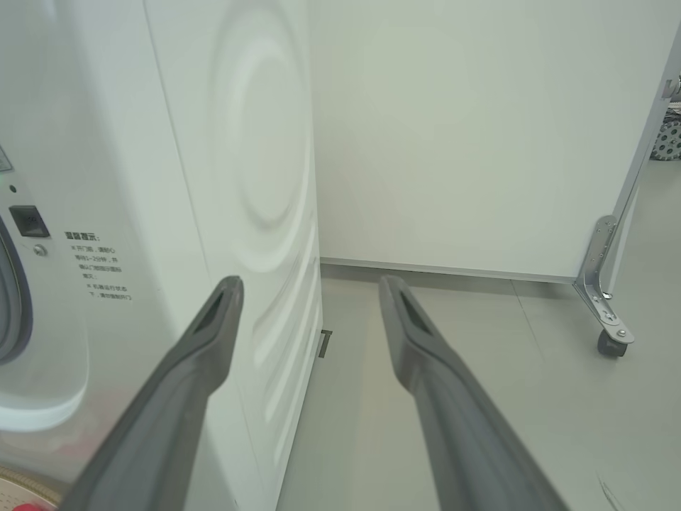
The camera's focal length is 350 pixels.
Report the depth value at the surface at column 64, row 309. 0.236 m from the camera.
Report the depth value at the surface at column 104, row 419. 0.269 m from the camera.
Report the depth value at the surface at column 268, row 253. 0.388 m from the camera.
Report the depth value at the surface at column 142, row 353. 0.220 m from the camera.
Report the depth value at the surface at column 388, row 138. 0.759 m from the camera.
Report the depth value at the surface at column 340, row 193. 0.824 m from the camera.
